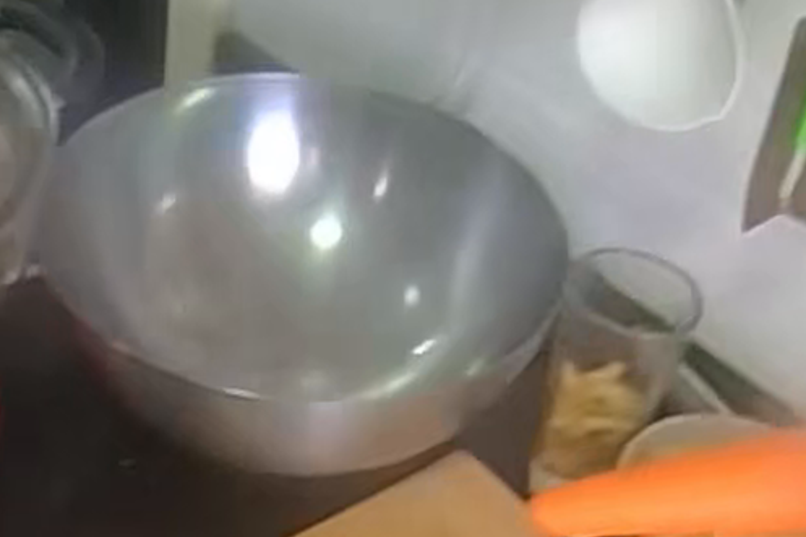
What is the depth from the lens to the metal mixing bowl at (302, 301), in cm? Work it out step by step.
Edges: (37, 267), (567, 267)
Physical size across the view ≈ 28.2 cm
Size in pixels = 567 − 37 = 530 px
Focal length ≈ 1290 px
Depth = focal length × physical size ÷ size in pixels = 1290 × 28.2 ÷ 530 = 68.6 cm
